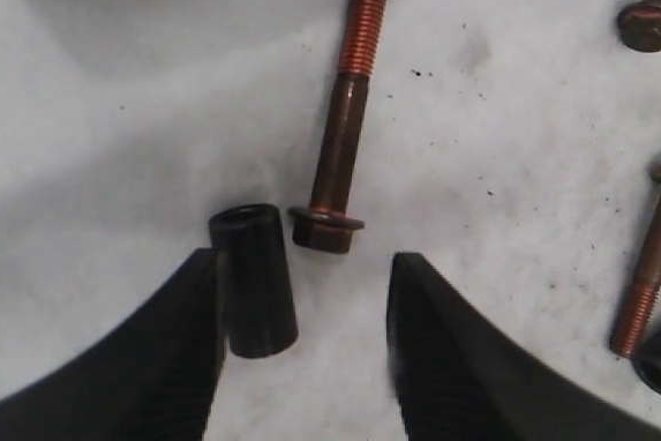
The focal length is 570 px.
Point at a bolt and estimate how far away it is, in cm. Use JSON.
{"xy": [339, 124], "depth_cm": 14.8}
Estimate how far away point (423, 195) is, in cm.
16.7
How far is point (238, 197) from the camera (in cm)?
14.5
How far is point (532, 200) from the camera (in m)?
0.18
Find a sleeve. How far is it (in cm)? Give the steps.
Pixel: (254, 281)
Opposite edges: (242, 205), (267, 356)
Size in pixels = sqrt((267 - 242)**2 + (356 - 205)**2) = 153 px
Physical size ~ 3.6 cm
Distance from the camera = focal length * physical size / size in pixels = 570 * 3.6 / 153 = 13.4 cm
